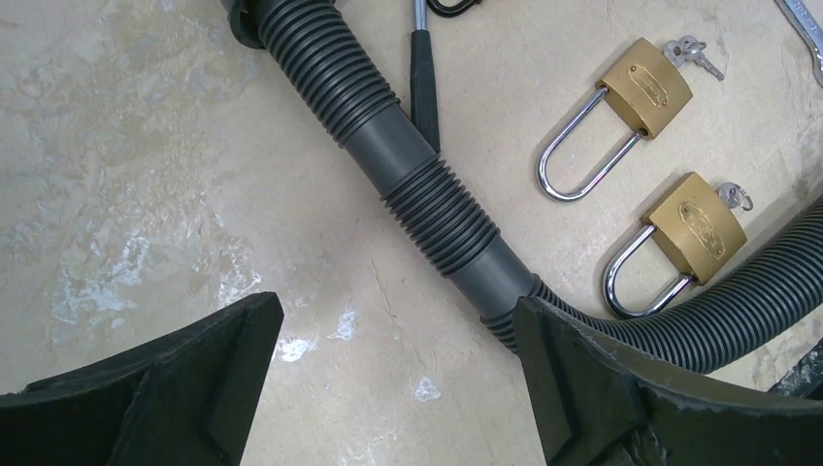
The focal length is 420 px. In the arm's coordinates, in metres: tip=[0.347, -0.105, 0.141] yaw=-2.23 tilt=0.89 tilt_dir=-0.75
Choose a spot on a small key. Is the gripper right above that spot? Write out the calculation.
Small key: at (736, 198)
Spot straight below the gripper: (383, 280)
Offset right in the picture ≈ 0.267 m
Offset up in the picture ≈ 0.062 m
Picture right, in the arm's axes = (cos(yaw), sin(yaw)) = (cos(-2.23), sin(-2.23)) = (-0.612, -0.790)
Picture up, in the arm's axes = (-sin(yaw), cos(yaw)) = (0.790, -0.612)
Move = offset right × picture right + offset up × picture up = 0.267 × (-0.612, -0.790) + 0.062 × (0.790, -0.612) = (-0.114, -0.249) m
Target = tip + move = (0.347, -0.105) + (-0.114, -0.249) = (0.233, -0.354) m
Length of the move = √((-0.114)² + (-0.249)²) = 0.274 m
Lined up (within 0.02 m)? 0.274 ≥ 0.02, so no
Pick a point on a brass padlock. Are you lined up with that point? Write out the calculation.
Brass padlock: at (693, 227)
Spot straight below the gripper: (383, 280)
Offset right in the picture ≈ 0.216 m
Offset up in the picture ≈ 0.037 m
Picture right, in the arm's axes = (cos(yaw), sin(yaw)) = (cos(-2.23), sin(-2.23)) = (-0.612, -0.790)
Picture up, in the arm's axes = (-sin(yaw), cos(yaw)) = (0.790, -0.612)
Move = offset right × picture right + offset up × picture up = 0.216 × (-0.612, -0.790) + 0.037 × (0.790, -0.612) = (-0.103, -0.193) m
Target = tip + move = (0.347, -0.105) + (-0.103, -0.193) = (0.244, -0.298) m
Length of the move = √((-0.103)² + (-0.193)²) = 0.219 m
Lined up (within 0.02 m)? 0.219 ≥ 0.02, so no
